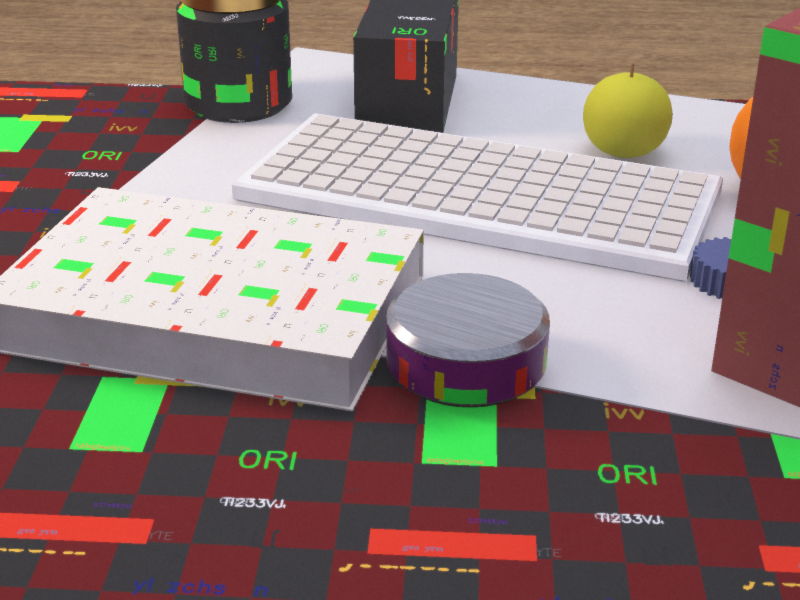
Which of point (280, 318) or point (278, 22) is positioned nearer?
point (280, 318)

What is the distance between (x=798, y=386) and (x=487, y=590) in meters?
0.211

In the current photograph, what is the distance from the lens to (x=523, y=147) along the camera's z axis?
0.886 metres

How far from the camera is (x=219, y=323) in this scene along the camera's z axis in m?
0.657

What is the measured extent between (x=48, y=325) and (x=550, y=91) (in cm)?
49.8

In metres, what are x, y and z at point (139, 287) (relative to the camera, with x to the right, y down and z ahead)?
(-0.140, -0.007, 0.688)

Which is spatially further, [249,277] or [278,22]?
[278,22]

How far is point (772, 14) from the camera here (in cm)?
319.2

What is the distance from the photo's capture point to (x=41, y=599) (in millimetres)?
532

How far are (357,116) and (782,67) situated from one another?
417 mm

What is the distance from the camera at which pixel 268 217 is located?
29.91 inches

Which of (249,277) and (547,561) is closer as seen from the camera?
(547,561)

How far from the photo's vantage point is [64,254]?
71.9 cm

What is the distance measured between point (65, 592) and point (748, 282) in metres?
0.356

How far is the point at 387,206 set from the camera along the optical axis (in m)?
0.813

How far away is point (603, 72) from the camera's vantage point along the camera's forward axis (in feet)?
9.312

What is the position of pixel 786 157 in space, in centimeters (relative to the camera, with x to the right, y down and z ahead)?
(18.1, -6.7, 59.9)
